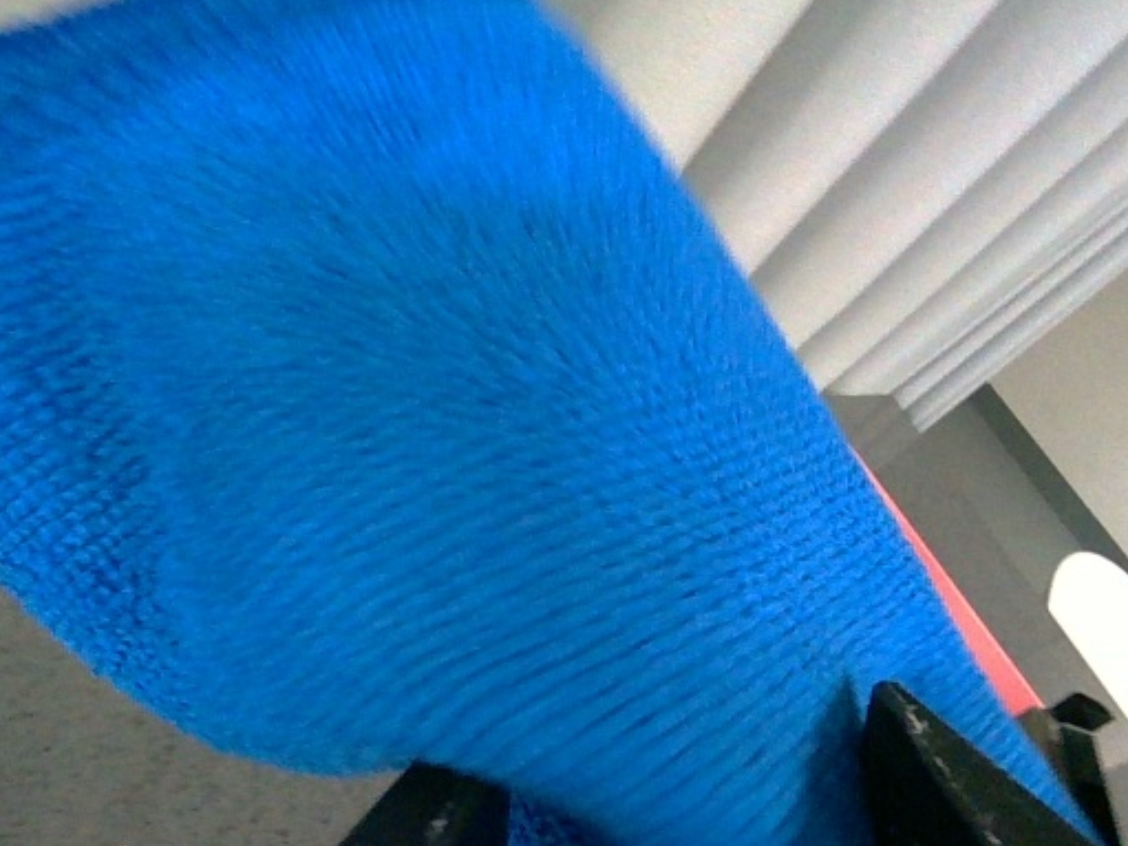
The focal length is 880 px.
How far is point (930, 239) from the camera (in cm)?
73.6
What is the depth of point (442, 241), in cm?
9.3
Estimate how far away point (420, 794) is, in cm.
7.6
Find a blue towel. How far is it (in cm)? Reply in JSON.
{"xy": [336, 372], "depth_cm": 8.7}
